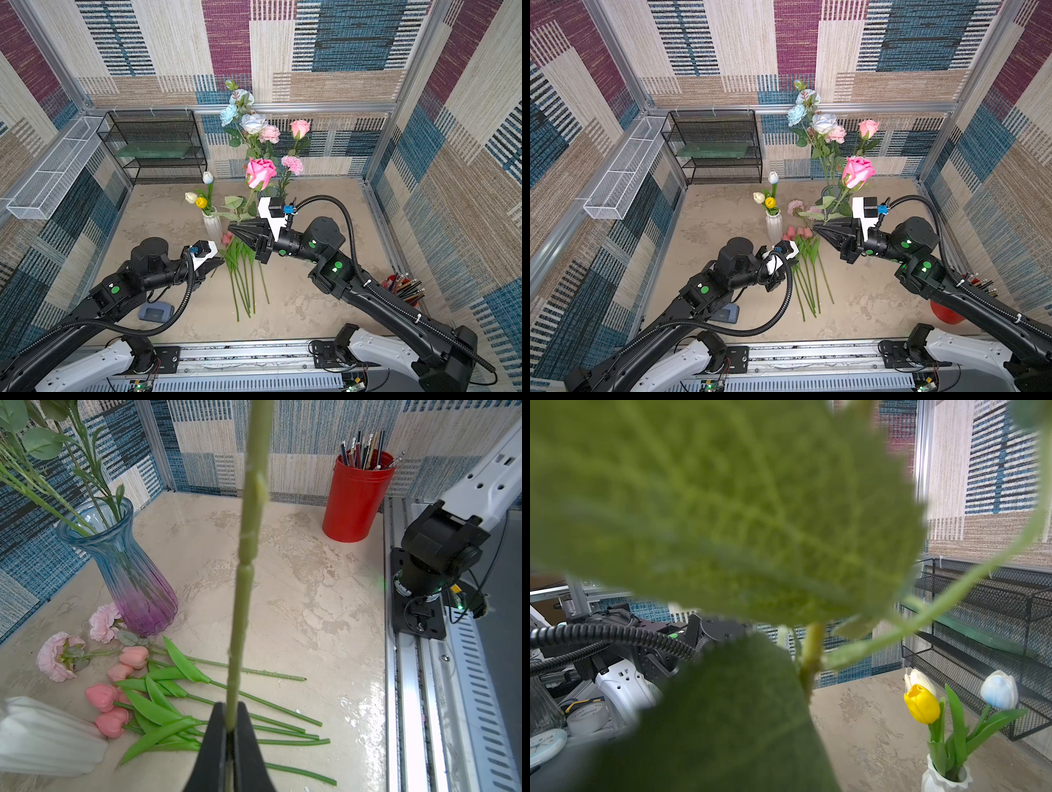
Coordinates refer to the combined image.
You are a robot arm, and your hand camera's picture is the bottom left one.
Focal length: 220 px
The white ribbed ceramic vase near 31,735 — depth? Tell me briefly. Close to 0.188 m.
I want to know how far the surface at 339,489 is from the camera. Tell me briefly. Roughly 0.484 m from the viewpoint.
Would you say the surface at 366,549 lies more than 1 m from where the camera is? no
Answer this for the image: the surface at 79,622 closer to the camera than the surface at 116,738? no
